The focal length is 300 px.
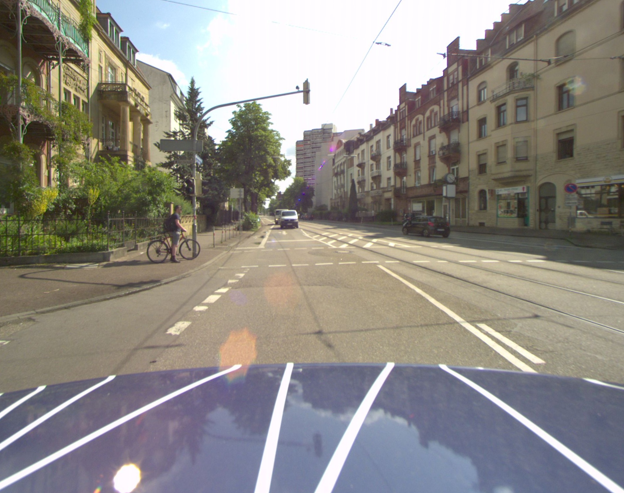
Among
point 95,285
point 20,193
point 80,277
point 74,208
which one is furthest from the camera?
point 74,208

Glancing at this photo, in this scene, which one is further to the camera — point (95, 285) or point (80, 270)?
point (80, 270)

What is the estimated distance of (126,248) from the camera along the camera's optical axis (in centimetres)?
1012

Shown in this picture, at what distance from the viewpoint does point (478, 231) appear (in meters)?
24.3

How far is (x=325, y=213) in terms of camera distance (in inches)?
2723

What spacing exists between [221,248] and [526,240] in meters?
17.6

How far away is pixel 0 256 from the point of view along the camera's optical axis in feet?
25.2

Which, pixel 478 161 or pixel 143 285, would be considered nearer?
pixel 143 285

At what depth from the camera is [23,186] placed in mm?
9611

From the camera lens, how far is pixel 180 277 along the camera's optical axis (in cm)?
802

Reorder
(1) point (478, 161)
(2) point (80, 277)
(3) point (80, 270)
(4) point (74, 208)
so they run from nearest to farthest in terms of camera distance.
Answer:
(2) point (80, 277) → (3) point (80, 270) → (4) point (74, 208) → (1) point (478, 161)

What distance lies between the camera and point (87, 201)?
1354 centimetres

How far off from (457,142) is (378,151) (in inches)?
784

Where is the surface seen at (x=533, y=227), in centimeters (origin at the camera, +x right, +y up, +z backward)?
(1708, 165, -2449)

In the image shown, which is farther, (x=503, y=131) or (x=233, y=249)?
(x=503, y=131)

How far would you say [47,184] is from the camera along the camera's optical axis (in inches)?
537

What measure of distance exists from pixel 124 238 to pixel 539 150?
2857 cm

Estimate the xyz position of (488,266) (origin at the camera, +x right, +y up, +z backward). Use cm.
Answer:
(501, -53, -908)

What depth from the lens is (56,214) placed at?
1169 centimetres

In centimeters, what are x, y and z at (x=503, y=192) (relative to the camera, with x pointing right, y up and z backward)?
(1652, 486, -2682)

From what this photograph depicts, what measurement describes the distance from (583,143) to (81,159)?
3196cm

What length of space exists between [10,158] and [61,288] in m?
7.18

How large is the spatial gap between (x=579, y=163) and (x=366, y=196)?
38694 millimetres
